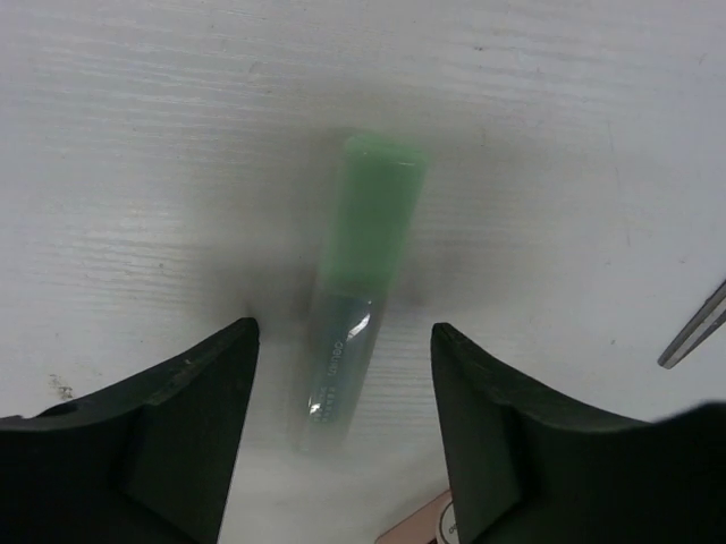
Q: Along the viewing direction, how far away is the pale-green marker @ 363,266?
A: About 14.0 cm.
Q: How far away does the spot at pixel 207,249 sit from the point where this was shot?
A: I'd estimate 13.4 cm.
Q: Assess if the spot at pixel 161,302 is at a larger distance from the camera than the spot at pixel 418,432. Answer yes or no.
A: no
Q: Could you work out the distance between the spot at pixel 343,198 and the pale-green marker @ 363,266?
A: I'd say 2.3 cm.
Q: What's the spatial distance between the spot at pixel 418,432 and the spot at pixel 207,249?
A: It's about 11.2 cm.
Q: How far would I have to move to get from the spot at pixel 242,265 to the spot at pixel 143,70 in a straight line?
A: roughly 5.9 cm
